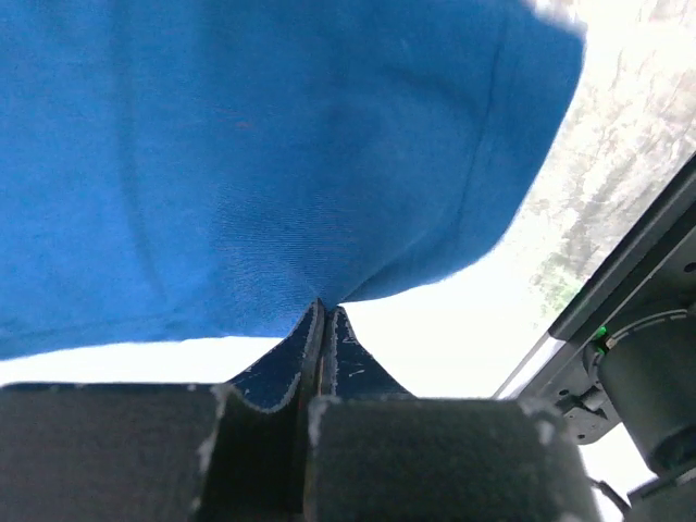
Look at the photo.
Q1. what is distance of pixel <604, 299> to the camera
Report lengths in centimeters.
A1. 22.3 centimeters, roughly.

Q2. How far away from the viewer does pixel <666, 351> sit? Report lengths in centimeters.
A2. Depth: 19.5 centimeters.

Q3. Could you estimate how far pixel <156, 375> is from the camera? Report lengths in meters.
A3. 0.265 meters from the camera.

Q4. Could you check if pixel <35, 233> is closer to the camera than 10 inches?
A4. Yes

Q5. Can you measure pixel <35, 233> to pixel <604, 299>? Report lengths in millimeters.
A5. Close to 278 millimeters.

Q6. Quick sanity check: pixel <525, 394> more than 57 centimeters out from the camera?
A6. No

